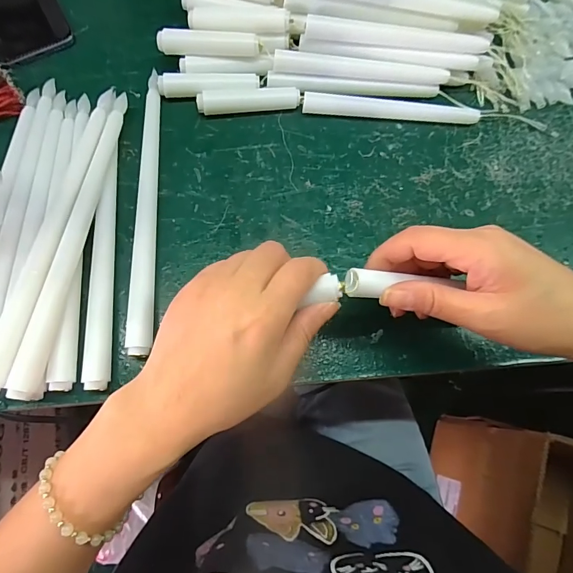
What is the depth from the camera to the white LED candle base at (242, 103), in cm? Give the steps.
Edges: (196, 103), (300, 98)
Actual size parallel to the image plane ≈ 9.0 cm
Size in the image = sqrt((300 - 196)^2 + (103 - 98)^2) = 104 px
Focal length ≈ 390 px
Distance from the camera = focal length * actual size / size in the image = 390 * 9.0 / 104 = 33.8 cm
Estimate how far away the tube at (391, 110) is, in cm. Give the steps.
Edges: (302, 102), (480, 117)
Actual size parallel to the image plane ≈ 15.4 cm
Size in the image = sqrt((480 - 302)^2 + (117 - 102)^2) = 179 px
Distance from the camera = focal length * actual size / size in the image = 390 * 15.4 / 179 = 33.6 cm
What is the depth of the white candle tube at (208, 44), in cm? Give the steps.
Edges: (156, 40), (261, 46)
Actual size parallel to the image plane ≈ 9.1 cm
Size in the image = sqrt((261 - 156)^2 + (46 - 40)^2) = 105 px
Distance from the camera = focal length * actual size / size in the image = 390 * 9.1 / 105 = 33.8 cm
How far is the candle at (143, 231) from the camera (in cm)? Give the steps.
Edges: (156, 72), (133, 356)
Actual size parallel to the image plane ≈ 23.1 cm
Size in the image = sqrt((156 - 133)^2 + (356 - 72)^2) = 285 px
Distance from the camera = focal length * actual size / size in the image = 390 * 23.1 / 285 = 31.6 cm
